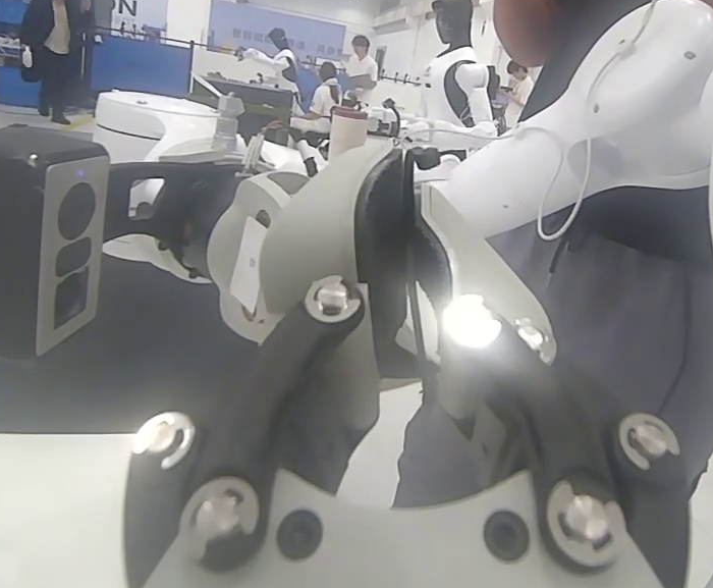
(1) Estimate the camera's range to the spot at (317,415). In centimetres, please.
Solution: Approximately 9.2 centimetres.
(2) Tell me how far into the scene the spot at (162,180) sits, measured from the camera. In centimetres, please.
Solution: 23.2 centimetres, roughly.
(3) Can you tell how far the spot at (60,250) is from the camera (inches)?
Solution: It's about 6.1 inches away.
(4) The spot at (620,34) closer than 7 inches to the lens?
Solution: No
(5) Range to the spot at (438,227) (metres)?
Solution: I'd estimate 0.117 metres.
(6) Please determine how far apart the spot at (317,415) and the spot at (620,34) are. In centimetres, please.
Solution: roughly 37.5 centimetres
